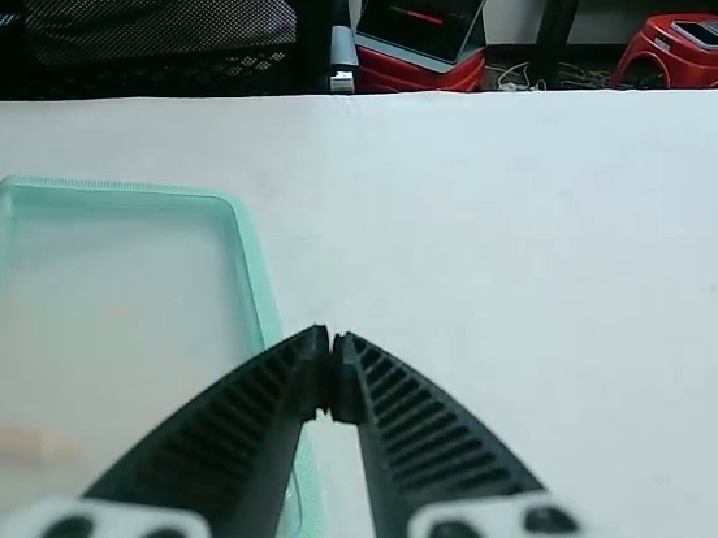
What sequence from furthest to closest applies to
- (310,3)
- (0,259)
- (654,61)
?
(654,61) → (310,3) → (0,259)

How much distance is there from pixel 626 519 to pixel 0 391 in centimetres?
26.6

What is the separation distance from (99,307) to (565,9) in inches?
69.14

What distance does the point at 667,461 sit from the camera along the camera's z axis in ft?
0.827

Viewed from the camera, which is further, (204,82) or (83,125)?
(204,82)

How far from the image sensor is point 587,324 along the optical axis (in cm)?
30.8

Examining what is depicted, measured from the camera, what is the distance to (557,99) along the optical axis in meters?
0.492

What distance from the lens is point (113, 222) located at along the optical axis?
0.345m

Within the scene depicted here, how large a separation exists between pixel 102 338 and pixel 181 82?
465 mm

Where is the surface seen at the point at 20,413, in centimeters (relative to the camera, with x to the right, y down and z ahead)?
(-14.3, 6.1, 25.0)

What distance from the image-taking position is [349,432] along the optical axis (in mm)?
253

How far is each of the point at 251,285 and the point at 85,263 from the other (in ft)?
0.300

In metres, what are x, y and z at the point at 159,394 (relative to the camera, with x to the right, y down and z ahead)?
(-0.088, 0.055, 0.262)

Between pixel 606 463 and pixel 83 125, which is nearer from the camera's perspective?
pixel 606 463

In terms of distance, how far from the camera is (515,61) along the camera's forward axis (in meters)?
1.834

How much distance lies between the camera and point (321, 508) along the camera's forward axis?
228 mm

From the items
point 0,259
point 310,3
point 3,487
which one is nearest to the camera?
point 3,487

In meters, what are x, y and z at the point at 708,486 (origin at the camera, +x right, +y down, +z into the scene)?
(0.144, 0.090, 0.245)

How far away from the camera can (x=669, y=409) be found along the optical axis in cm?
27.2

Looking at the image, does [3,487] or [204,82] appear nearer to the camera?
[3,487]

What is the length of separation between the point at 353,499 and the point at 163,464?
15.4 cm

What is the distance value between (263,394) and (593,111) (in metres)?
0.451

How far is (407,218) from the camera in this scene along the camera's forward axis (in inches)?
14.30
